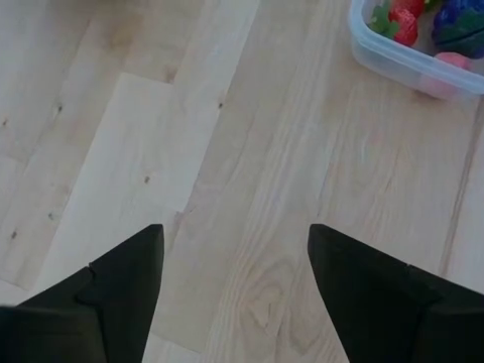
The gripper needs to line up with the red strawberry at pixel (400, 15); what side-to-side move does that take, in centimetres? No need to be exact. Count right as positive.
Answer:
13
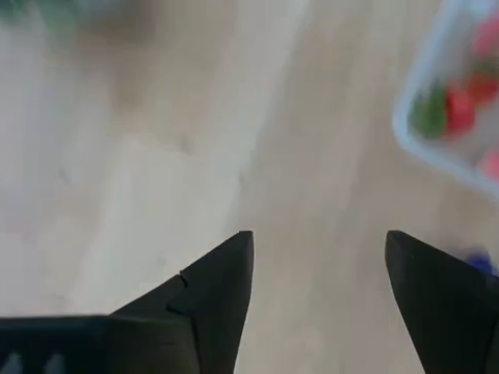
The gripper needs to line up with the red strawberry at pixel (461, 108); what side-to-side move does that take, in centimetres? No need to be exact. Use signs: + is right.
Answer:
10
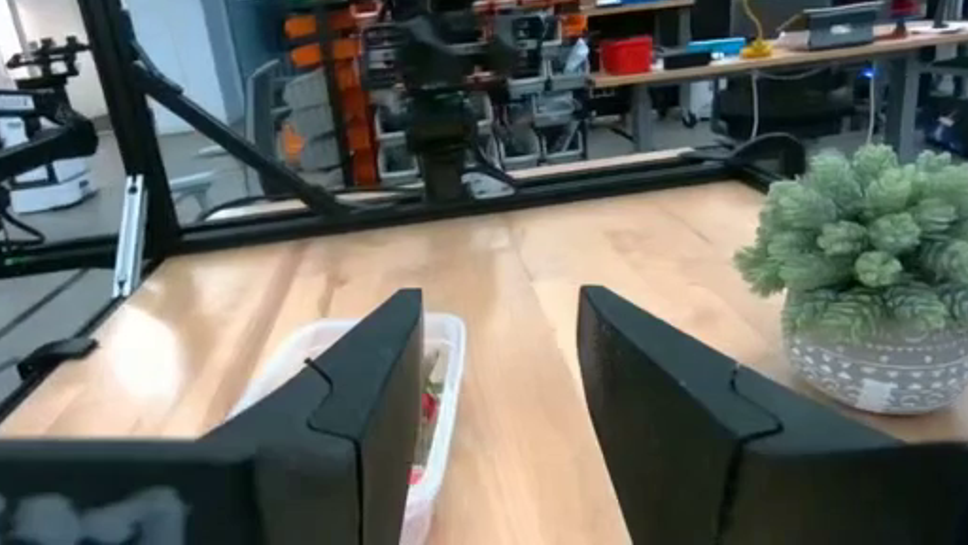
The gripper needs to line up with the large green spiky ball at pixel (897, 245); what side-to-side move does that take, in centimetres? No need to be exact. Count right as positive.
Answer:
21
